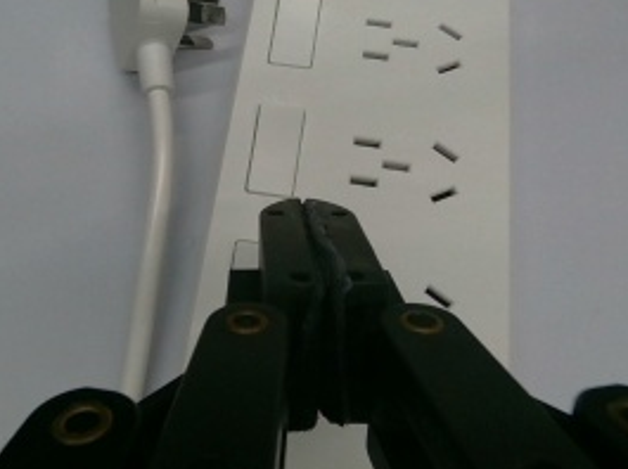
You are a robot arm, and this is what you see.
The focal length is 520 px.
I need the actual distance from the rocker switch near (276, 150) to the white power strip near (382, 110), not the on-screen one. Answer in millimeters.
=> 36 mm
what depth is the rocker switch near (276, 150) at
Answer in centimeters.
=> 15 cm
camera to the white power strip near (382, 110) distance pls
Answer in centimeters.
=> 16 cm
